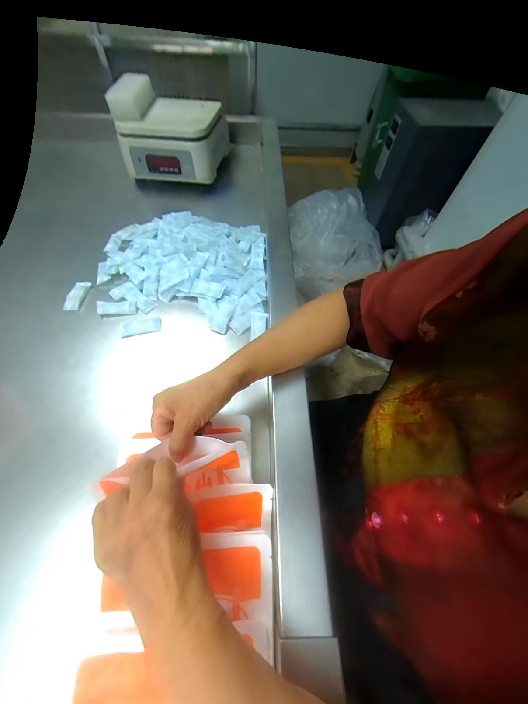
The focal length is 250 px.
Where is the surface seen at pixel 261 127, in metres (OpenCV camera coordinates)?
(-0.007, -0.673, 0.745)

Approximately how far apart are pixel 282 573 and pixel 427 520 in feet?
0.459

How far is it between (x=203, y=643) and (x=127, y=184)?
87.2 cm

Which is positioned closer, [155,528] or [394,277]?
[155,528]

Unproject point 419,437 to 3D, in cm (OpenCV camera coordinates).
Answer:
(14.3, 7.8, 22.7)

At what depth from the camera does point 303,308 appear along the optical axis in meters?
0.316

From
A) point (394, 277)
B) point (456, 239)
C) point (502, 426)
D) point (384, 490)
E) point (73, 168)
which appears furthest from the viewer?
point (456, 239)

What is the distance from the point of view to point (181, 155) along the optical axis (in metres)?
0.591

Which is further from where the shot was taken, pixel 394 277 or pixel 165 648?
pixel 394 277

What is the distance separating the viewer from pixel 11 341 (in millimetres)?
412

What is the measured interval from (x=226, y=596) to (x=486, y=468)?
25.2 centimetres

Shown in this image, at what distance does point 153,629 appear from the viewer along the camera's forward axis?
170mm

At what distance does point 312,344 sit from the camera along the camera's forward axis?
30.8cm

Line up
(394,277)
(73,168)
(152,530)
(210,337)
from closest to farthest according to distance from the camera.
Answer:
(152,530) → (394,277) → (210,337) → (73,168)

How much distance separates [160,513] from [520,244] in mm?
315

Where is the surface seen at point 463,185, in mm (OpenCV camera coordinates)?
(849, -707, 1055)

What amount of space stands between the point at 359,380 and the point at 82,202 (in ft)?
3.659

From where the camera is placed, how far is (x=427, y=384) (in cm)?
24.1

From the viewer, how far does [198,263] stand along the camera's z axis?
0.478 m

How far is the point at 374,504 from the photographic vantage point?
23.6 centimetres

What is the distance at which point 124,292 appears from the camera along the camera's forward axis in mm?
464

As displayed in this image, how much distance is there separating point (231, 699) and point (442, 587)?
0.504ft
